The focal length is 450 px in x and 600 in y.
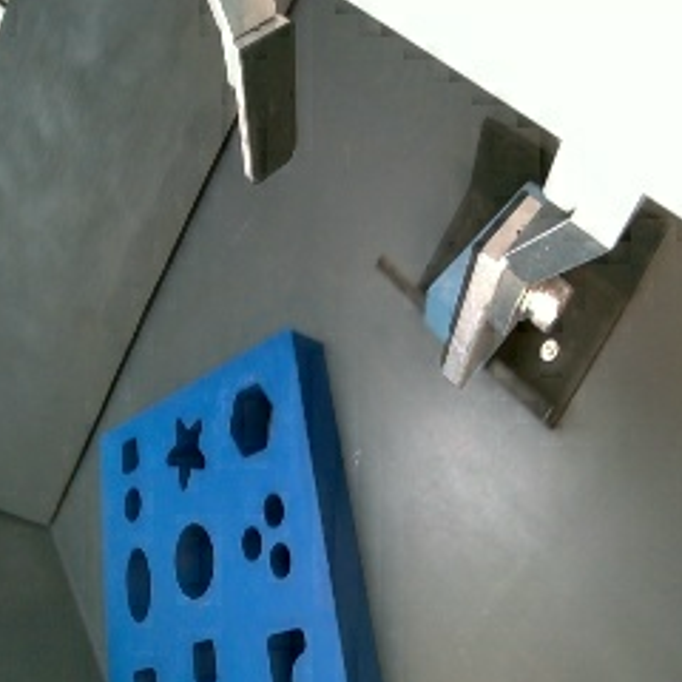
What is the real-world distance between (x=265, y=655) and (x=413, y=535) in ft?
0.40

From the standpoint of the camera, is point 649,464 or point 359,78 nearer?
point 649,464

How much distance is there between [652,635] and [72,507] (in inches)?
21.60

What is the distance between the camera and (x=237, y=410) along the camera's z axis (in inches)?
14.09

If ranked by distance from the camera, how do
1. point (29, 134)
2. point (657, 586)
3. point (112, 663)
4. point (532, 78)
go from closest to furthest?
point (532, 78) < point (657, 586) < point (112, 663) < point (29, 134)

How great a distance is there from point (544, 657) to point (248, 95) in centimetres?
29.4

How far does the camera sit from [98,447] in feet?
1.64

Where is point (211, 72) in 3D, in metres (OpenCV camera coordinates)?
(-0.131, -0.204, 0.442)

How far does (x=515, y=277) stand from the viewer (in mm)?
100

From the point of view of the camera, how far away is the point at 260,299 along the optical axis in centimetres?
41.9

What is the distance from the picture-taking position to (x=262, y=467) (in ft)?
1.09

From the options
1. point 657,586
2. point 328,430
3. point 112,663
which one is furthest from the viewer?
point 112,663

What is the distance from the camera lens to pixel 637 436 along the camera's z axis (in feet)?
0.89

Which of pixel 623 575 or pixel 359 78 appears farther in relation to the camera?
pixel 359 78

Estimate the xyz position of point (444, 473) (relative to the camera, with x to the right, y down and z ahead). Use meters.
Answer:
(0.074, 0.071, 0.321)

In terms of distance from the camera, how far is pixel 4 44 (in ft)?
1.30

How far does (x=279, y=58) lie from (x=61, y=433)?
49.7 cm

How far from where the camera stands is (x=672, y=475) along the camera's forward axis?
0.26 m

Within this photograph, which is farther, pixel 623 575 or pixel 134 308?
pixel 134 308

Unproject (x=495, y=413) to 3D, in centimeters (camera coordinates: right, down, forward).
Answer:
(10.7, 3.8, 31.1)

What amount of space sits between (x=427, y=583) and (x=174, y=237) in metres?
0.36

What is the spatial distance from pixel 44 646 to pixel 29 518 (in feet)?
0.41

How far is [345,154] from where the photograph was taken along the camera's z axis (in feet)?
1.30
